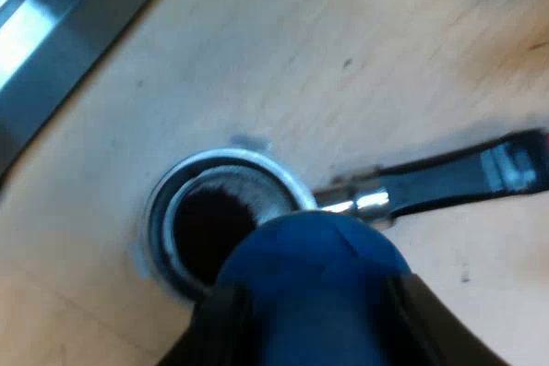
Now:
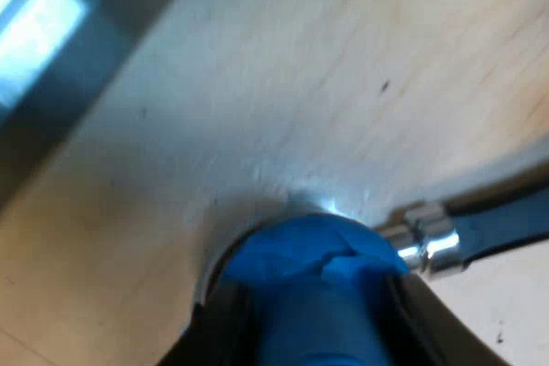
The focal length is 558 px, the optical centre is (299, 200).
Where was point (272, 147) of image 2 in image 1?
[250, 113]
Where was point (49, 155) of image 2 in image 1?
[58, 119]
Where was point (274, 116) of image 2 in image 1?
[251, 88]
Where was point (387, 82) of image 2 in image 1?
[350, 59]
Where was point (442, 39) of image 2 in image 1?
[394, 24]
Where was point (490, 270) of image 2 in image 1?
[446, 221]
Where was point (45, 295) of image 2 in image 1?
[51, 239]
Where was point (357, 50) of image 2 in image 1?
[321, 33]
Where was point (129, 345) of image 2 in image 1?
[125, 284]
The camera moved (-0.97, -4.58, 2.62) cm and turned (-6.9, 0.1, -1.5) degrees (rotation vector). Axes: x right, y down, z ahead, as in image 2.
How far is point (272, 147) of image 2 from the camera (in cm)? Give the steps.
Match in image 1: (250, 113)
Lens distortion: small
Corrected for the turn = (250, 113) rotated by (6.9, -0.1, 1.5) degrees = (251, 41)
Shift in y = 41 - 147 = -106 px
Pixels from centre = 41 - 200 = -159 px
Depth = (focal length * move down - pixels from centre * move ahead) / shift = (558 * (-4.58) - (-159) * 2.62) / (-106) = (-2555.64 - (-416.58)) / (-106) = -2139.06 / (-106) = 20.2 cm
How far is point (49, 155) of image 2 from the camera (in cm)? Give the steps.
Match in image 1: (58, 119)
Lens distortion: small
Corrected for the turn = (58, 119) rotated by (6.9, -0.1, 1.5) degrees = (54, 42)
Shift in y = 42 - 155 = -113 px
Pixels from centre = 42 - 200 = -158 px
Depth = (focal length * move down - pixels from centre * move ahead) / shift = (558 * (-4.58) - (-158) * 2.62) / (-113) = (-2555.64 - (-413.96)) / (-113) = -2141.68 / (-113) = 19.0 cm
